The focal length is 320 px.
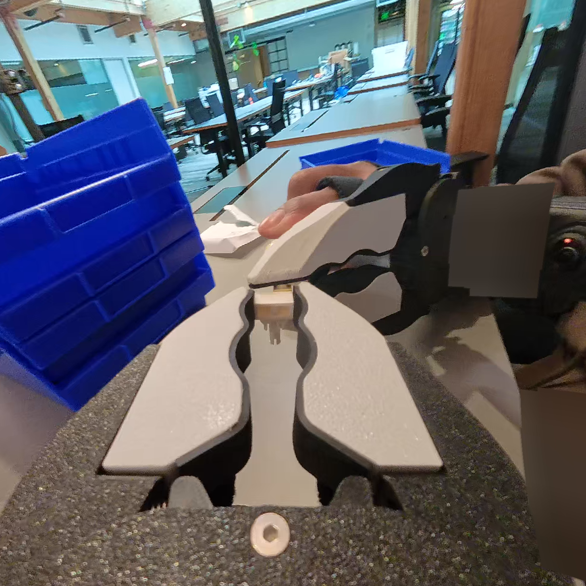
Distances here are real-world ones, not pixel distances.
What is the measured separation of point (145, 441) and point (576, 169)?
40.8 centimetres

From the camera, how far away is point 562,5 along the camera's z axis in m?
3.569

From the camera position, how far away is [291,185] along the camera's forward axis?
0.709 ft

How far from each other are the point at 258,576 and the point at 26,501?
0.143 feet

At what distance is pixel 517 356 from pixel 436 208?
0.207m

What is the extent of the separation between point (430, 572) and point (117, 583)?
0.143 feet

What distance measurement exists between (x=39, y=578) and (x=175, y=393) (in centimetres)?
3.8

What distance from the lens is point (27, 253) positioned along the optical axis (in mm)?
216

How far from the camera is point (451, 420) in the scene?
0.072m

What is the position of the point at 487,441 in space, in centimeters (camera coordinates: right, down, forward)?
(4.0, 3.1, 6.8)

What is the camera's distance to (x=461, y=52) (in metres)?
1.378

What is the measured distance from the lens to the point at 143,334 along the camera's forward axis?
0.309 meters

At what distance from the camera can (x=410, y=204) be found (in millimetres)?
178

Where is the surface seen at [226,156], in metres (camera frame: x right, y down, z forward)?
(-0.964, -1.896, 4.665)

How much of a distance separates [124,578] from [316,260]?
12.0 centimetres

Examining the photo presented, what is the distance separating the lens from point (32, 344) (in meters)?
0.221

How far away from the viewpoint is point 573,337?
265 mm

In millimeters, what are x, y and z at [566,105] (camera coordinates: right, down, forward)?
(500, -341, 657)
